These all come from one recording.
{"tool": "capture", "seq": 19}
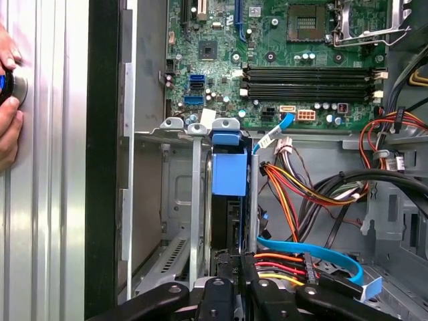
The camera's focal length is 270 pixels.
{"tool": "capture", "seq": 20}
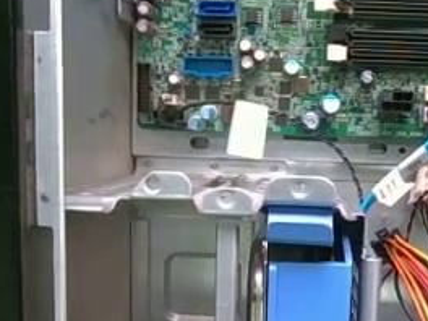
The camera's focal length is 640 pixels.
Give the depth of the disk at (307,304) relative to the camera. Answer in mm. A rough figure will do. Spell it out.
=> One hundred fifty-nine millimetres.
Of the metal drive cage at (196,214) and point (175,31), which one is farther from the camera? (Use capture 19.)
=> Point (175,31).
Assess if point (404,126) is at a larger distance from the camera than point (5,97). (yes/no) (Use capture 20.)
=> Yes.
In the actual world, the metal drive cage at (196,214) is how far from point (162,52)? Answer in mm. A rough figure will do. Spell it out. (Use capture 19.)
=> Two hundred twelve millimetres.
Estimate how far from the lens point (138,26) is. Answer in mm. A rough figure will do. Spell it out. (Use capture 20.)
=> Two hundred ninety-six millimetres.
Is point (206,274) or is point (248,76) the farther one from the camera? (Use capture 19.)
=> Point (248,76).
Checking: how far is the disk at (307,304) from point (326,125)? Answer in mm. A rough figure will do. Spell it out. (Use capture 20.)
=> One hundred forty-nine millimetres.
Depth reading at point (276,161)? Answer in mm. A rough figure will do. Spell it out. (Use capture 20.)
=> Three hundred three millimetres.
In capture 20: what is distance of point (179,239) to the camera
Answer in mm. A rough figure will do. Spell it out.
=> Three hundred twenty millimetres.
